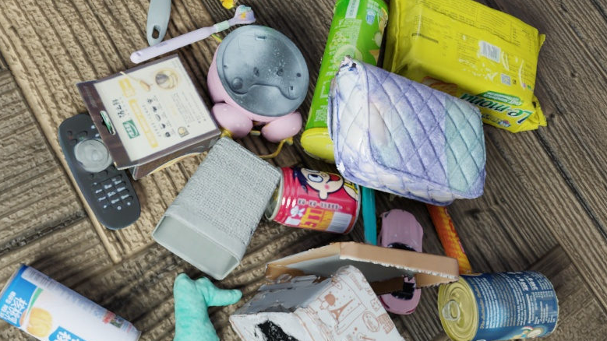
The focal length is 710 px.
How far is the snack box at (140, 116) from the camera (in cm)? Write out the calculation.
Edges: (100, 136), (200, 93)
Actual size ≈ 12.0 cm
Size in the image = √((200 − 100)² + (136 − 93)²) = 109 px
Depth = focal length × actual size / size in the image = 710 × 12.0 / 109 = 78.2 cm
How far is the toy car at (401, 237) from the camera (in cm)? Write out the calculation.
Edges: (401, 209), (400, 315)
Actual size ≈ 12.1 cm
Size in the image = √((401 − 400)² + (315 − 209)²) = 106 px
Depth = focal length × actual size / size in the image = 710 × 12.1 / 106 = 81.0 cm
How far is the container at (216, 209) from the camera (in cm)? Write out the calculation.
Edges: (254, 154), (186, 261)
Actual size ≈ 13.5 cm
Size in the image = √((254 − 186)² + (261 − 154)²) = 127 px
Depth = focal length × actual size / size in the image = 710 × 13.5 / 127 = 75.5 cm
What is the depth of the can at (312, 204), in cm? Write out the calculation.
Edges: (273, 194), (359, 210)
Actual size ≈ 9.8 cm
Size in the image = √((359 − 273)² + (210 − 194)²) = 87 px
Depth = focal length × actual size / size in the image = 710 × 9.8 / 87 = 80.0 cm
